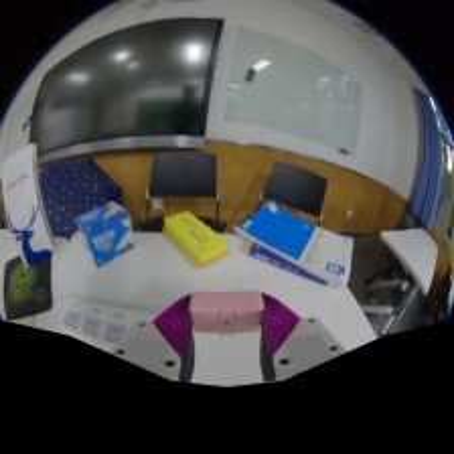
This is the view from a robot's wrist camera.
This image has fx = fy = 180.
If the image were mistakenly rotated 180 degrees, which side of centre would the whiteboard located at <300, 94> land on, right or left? left
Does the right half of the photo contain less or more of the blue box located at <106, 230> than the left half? less
